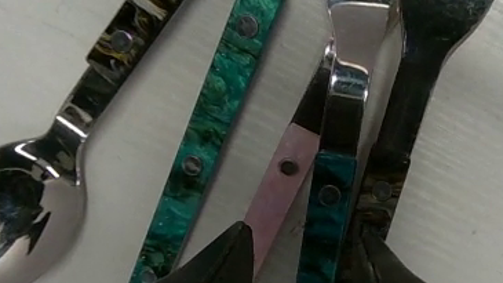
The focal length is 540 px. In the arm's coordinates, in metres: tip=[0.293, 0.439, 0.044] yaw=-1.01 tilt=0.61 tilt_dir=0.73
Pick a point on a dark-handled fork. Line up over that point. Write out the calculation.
Dark-handled fork: pixel (434, 3)
Going straight down, the gripper lands at: (308, 220)
Offset right in the picture ≈ 0.033 m
Offset up in the picture ≈ 0.062 m
Picture right, in the arm's axes = (cos(yaw), sin(yaw)) = (cos(-1.01), sin(-1.01)) = (0.532, -0.847)
Picture up, in the arm's axes = (-sin(yaw), cos(yaw)) = (0.847, 0.532)
Move = offset right · picture right + offset up · picture up = 0.033 · (0.532, -0.847) + 0.062 · (0.847, 0.532) = (0.070, 0.005) m
Goal = tip + move = (0.293, 0.439) + (0.070, 0.005) = (0.363, 0.444) m
Distance to move = √(0.070² + 0.005²) = 0.070 m
Already lined up (within 0.02 m)? 0.070 ≥ 0.02, so no
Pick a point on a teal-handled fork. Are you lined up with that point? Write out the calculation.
Teal-handled fork: pixel (317, 251)
Going straight down, the gripper lands at: (308, 220)
Offset right in the picture ≈ 0.003 m
Offset up in the picture ≈ -0.010 m
Picture right, in the arm's axes = (cos(yaw), sin(yaw)) = (cos(-1.01), sin(-1.01)) = (0.532, -0.847)
Picture up, in the arm's axes = (-sin(yaw), cos(yaw)) = (0.847, 0.532)
Move = offset right · picture right + offset up · picture up = 0.003 · (0.532, -0.847) + (-0.010) · (0.847, 0.532) = (-0.007, -0.008) m
Goal = tip + move = (0.293, 0.439) + (-0.007, -0.008) = (0.286, 0.431) m
Distance to move = √((-0.007)² + (-0.008)²) = 0.011 m
Lined up (within 0.02 m)? 0.011 < 0.02, so yes
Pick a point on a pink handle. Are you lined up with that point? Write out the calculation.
Pink handle: pixel (283, 181)
Going straight down, the gripper lands at: (308, 220)
Offset right in the picture ≈ -0.009 m
Offset up in the picture ≈ 0.010 m
Picture right, in the arm's axes = (cos(yaw), sin(yaw)) = (cos(-1.01), sin(-1.01)) = (0.532, -0.847)
Picture up, in the arm's axes = (-sin(yaw), cos(yaw)) = (0.847, 0.532)
Move = offset right · picture right + offset up · picture up = -0.009 · (0.532, -0.847) + 0.010 · (0.847, 0.532) = (0.004, 0.013) m
Goal = tip + move = (0.293, 0.439) + (0.004, 0.013) = (0.297, 0.452) m
Distance to move = √(0.004² + 0.013²) = 0.014 m
Lined up (within 0.02 m)? 0.014 < 0.02, so yes
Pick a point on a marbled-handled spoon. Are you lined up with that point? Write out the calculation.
Marbled-handled spoon: pixel (145, 17)
Going straight down, the gripper lands at: (308, 220)
Offset right in the picture ≈ -0.046 m
Offset up in the picture ≈ 0.058 m
Picture right, in the arm's axes = (cos(yaw), sin(yaw)) = (cos(-1.01), sin(-1.01)) = (0.532, -0.847)
Picture up, in the arm's axes = (-sin(yaw), cos(yaw)) = (0.847, 0.532)
Move = offset right · picture right + offset up · picture up = -0.046 · (0.532, -0.847) + 0.058 · (0.847, 0.532) = (0.025, 0.070) m
Goal = tip + move = (0.293, 0.439) + (0.025, 0.070) = (0.318, 0.509) m
Distance to move = √(0.025² + 0.070²) = 0.074 m
Lined up (within 0.02 m)? 0.074 ≥ 0.02, so no
